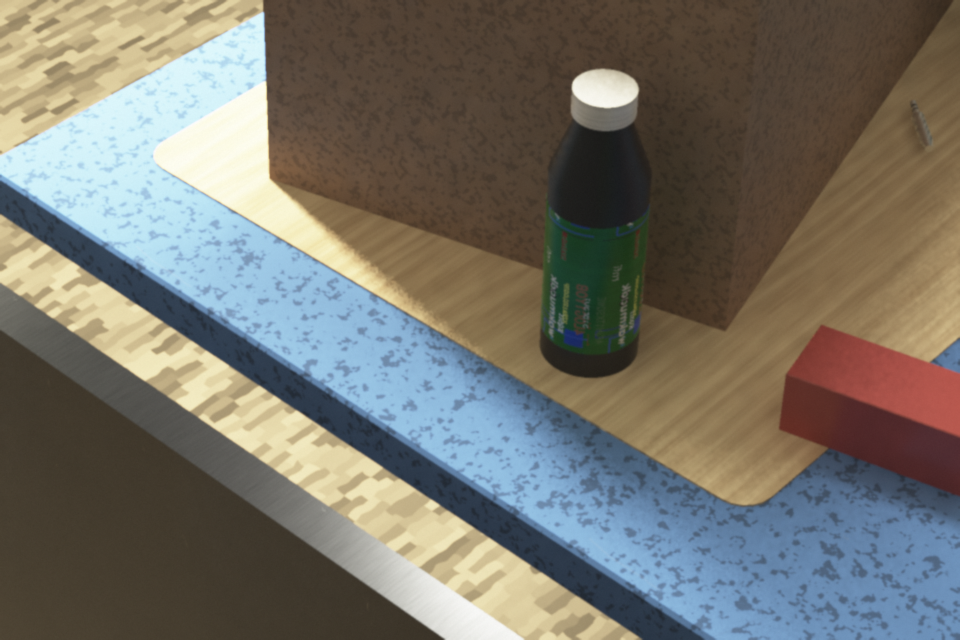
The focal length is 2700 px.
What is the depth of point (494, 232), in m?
1.36
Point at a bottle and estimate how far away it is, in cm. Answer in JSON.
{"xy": [596, 231], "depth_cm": 124.3}
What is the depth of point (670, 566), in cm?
120.6
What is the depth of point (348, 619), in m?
1.04
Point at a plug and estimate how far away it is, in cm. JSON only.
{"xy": [921, 127], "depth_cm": 145.4}
